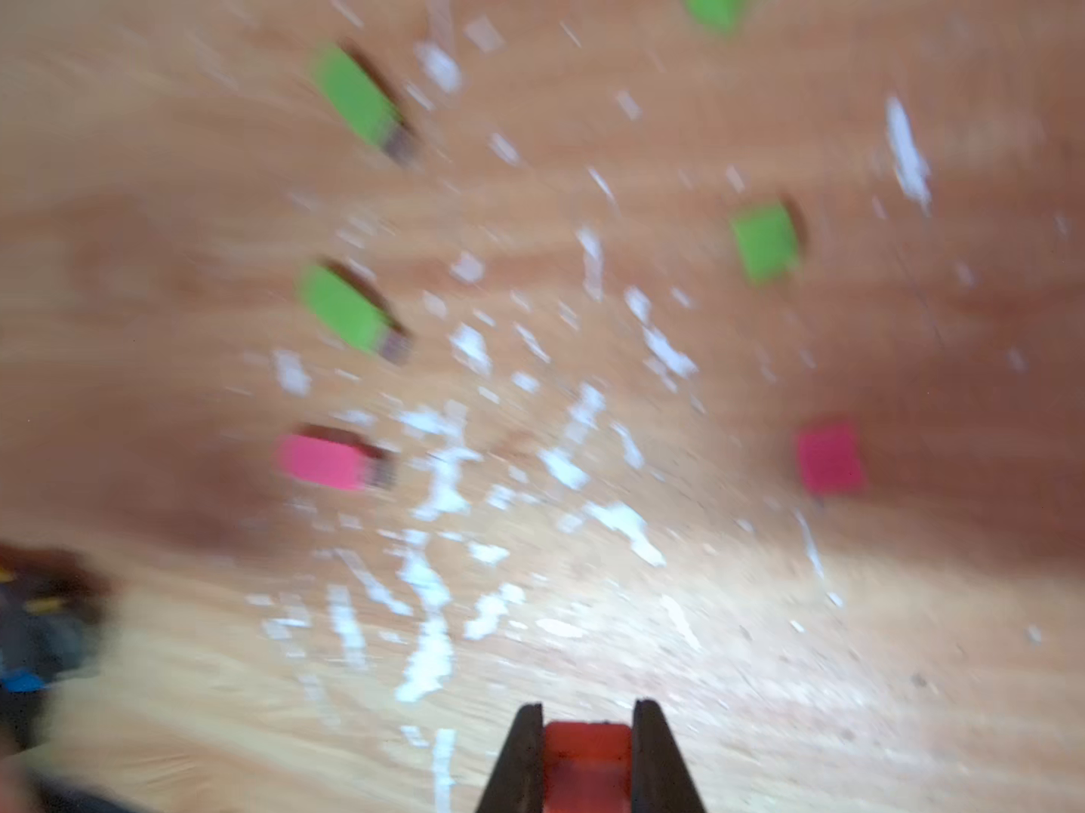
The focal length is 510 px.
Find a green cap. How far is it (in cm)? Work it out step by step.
Pixel: (765, 231)
Edges: (739, 250), (795, 235)
Size in pixels = sqrt((795 - 739)^2 + (250 - 235)^2) = 58 px
True size: about 1.8 cm
Distance from the camera = focal length * true size / size in pixels = 510 * 1.8 / 58 = 15.8 cm
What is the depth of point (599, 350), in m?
0.190
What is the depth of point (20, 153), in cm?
30.7
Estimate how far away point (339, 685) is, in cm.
23.5
